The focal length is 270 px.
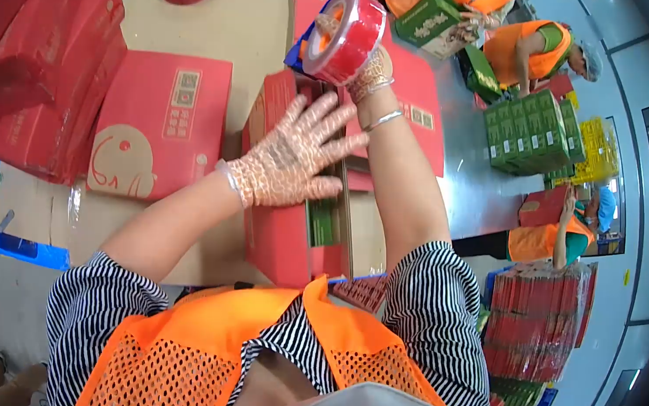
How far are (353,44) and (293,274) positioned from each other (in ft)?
0.942

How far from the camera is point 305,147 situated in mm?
316

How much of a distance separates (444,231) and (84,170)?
0.629 metres

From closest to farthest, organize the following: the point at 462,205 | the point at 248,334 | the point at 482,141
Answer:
1. the point at 248,334
2. the point at 462,205
3. the point at 482,141

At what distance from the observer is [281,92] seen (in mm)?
358

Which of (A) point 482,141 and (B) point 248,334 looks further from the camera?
(A) point 482,141

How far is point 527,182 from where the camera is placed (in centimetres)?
150.7

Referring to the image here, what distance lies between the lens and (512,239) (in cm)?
134.4

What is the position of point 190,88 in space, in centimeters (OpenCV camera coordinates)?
(-26.7, -22.8, 45.5)

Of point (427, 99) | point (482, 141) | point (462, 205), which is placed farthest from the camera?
point (482, 141)

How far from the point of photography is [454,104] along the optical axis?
1.159 metres

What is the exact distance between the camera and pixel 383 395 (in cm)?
8.2

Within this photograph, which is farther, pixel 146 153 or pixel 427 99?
pixel 427 99

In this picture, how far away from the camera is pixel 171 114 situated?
438 mm

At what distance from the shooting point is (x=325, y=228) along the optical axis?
1.364 feet

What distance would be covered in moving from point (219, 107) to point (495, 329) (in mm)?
3147

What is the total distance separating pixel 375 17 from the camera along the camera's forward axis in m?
0.232

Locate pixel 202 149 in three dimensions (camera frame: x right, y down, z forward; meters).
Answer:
(-0.232, -0.099, 0.464)

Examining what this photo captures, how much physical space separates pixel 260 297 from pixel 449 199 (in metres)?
0.860

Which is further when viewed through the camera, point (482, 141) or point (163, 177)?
point (482, 141)

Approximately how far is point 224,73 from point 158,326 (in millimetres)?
492

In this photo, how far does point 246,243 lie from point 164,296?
13.48 inches

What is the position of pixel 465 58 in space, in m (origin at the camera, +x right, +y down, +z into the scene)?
(0.756, -0.709, 1.094)
